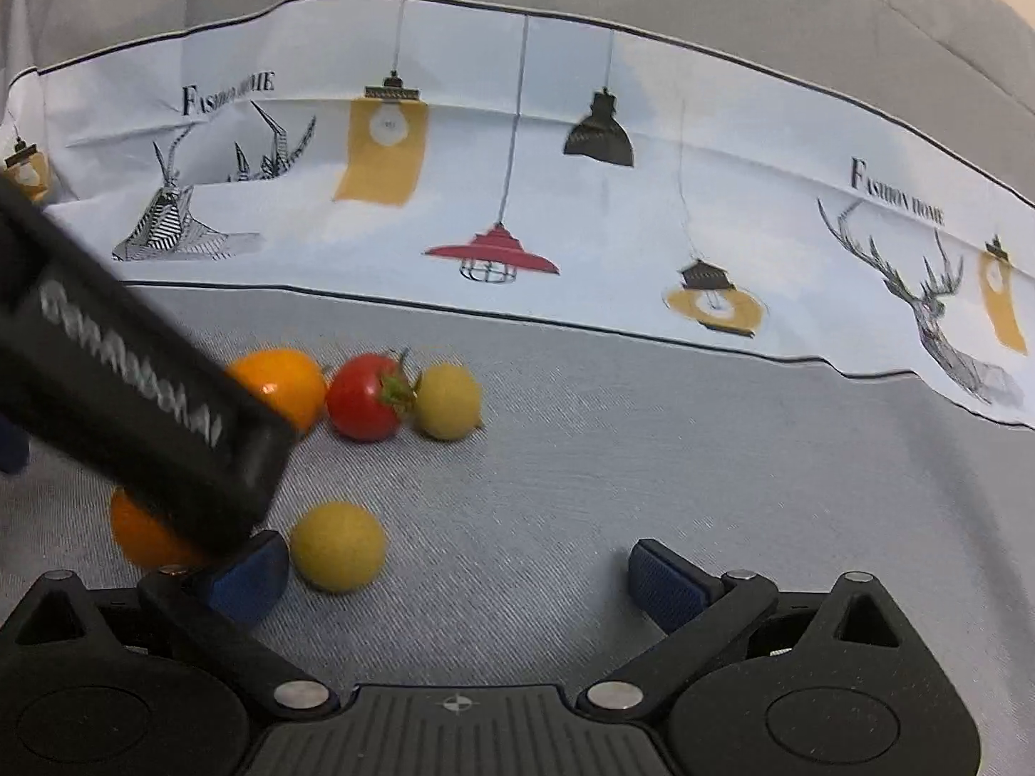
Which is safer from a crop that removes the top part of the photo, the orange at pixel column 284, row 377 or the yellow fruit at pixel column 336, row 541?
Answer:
The yellow fruit
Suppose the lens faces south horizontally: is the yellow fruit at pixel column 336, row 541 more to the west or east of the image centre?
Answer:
East
